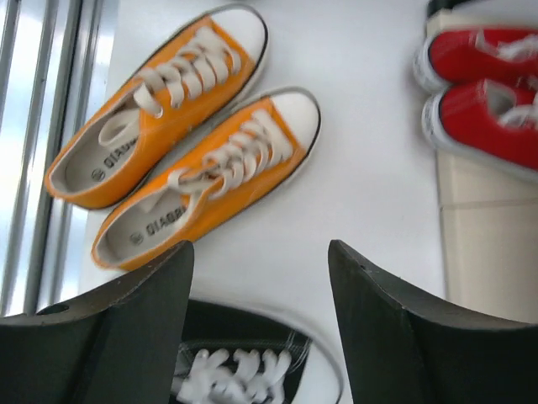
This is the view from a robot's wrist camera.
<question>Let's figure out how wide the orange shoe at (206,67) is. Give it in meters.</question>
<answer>Roughly 0.061 meters.</answer>
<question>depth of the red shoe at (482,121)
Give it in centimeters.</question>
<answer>Somewhere near 31.4 centimeters.</answer>
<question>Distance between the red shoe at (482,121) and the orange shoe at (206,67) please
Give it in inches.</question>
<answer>My estimate is 10.4 inches.</answer>
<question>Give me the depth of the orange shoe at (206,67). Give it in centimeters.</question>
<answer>The camera is 28.0 centimeters from the orange shoe at (206,67).</answer>
